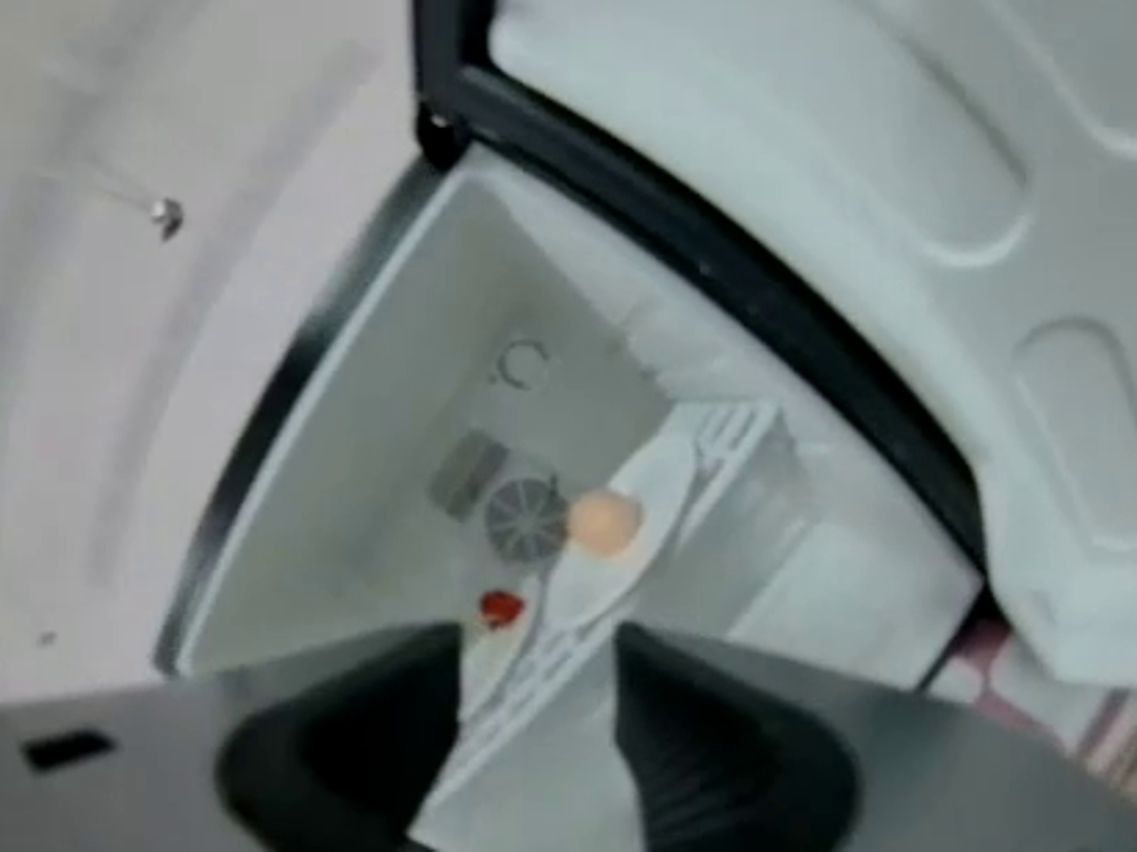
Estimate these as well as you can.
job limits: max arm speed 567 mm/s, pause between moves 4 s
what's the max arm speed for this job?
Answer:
the max arm speed is 567 mm/s.
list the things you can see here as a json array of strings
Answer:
["open fridge", "fridge door", "shelf", "white plate", "round peach-coloured object", "small red object", "pale plate", "gripper fingers"]
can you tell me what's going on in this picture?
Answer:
a gripper with dark fingers is facing into an open, mostly empty fridge with a couple of small items on plates on a shelf.
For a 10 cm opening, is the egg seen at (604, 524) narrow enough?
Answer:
Yep.
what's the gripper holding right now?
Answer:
nothing, it's empty
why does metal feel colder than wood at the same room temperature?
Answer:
metal conducts heat away from your skin faster than wood does.
